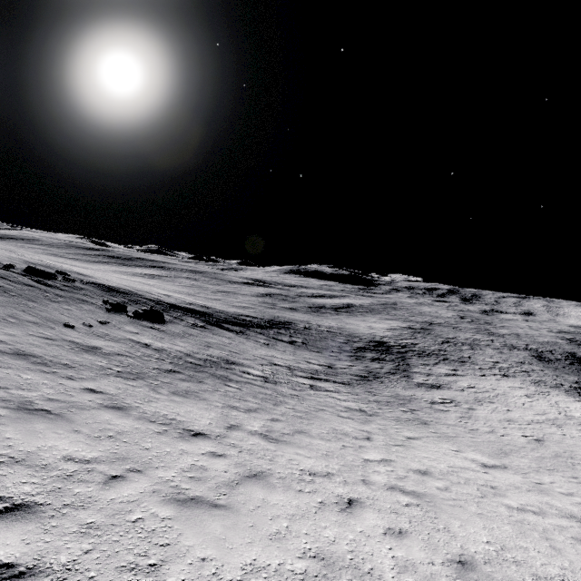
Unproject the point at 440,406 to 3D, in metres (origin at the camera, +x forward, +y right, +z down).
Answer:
(20.00, 10.34, 7.97)

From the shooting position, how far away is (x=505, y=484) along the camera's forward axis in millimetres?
9719

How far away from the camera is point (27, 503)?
3949 mm

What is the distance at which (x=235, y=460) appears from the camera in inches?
272

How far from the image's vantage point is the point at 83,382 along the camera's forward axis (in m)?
8.54

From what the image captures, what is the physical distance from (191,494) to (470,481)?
897cm

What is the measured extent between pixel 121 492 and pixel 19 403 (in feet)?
11.9

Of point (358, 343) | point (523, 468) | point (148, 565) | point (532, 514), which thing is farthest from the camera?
point (358, 343)

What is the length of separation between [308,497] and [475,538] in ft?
11.8

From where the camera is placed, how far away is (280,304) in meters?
59.5

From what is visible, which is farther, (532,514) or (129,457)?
(532,514)

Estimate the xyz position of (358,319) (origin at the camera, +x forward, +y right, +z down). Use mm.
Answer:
(58031, 13510, 5712)

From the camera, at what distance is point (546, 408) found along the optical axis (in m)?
22.2

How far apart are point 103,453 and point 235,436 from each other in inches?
144

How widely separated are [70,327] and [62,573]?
13.5 metres

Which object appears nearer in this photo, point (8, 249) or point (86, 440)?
point (86, 440)

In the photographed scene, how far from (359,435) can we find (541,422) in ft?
50.9

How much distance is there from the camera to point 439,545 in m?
5.59

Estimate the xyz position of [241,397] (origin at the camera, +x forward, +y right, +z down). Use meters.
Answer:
(12.45, -2.12, 4.57)

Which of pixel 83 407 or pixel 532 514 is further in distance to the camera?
pixel 532 514

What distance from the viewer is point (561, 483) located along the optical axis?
10812 mm

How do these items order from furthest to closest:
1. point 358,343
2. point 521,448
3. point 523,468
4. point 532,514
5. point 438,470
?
point 358,343
point 521,448
point 523,468
point 438,470
point 532,514

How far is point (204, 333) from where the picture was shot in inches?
950
